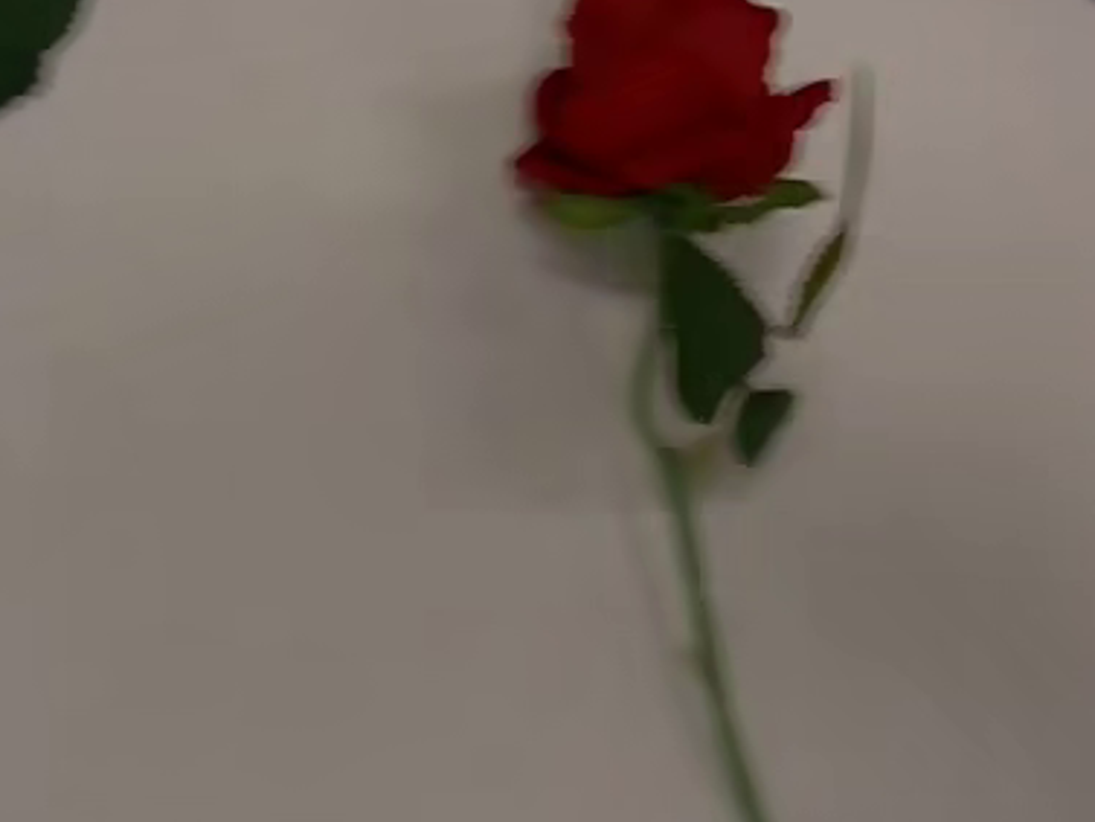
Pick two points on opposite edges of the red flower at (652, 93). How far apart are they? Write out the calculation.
Physical size ≈ 6.9 cm
Endpoints: (568, 67), (794, 139)
Apparent size = √((794 − 568)² + (139 − 67)²) = 237 px
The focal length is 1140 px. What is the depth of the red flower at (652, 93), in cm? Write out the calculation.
Distance from the camera = focal length × physical size ÷ apparent size = 1140 × 6.9 ÷ 237 = 33.2 cm
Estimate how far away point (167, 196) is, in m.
0.30
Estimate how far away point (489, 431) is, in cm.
32.8
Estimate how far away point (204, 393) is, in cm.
29.5
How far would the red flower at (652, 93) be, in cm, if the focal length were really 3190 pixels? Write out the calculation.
Distance from the camera = focal length × physical size ÷ apparent size = 3190 × 6.9 ÷ 237 = 92.9 cm
